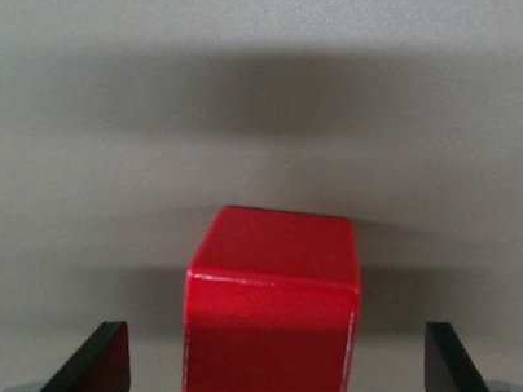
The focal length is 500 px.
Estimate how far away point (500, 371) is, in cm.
20.1
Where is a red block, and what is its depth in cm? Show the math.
Location: (272, 286)
Edge pixels: (185, 306), (355, 325)
Size in pixels = √((355 - 185)² + (325 - 306)²) = 171 px
True size ≈ 4.9 cm
Depth = focal length · true size / size in pixels = 500 · 4.9 / 171 = 14.3 cm
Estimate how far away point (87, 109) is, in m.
0.176
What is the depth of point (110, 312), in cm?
19.7
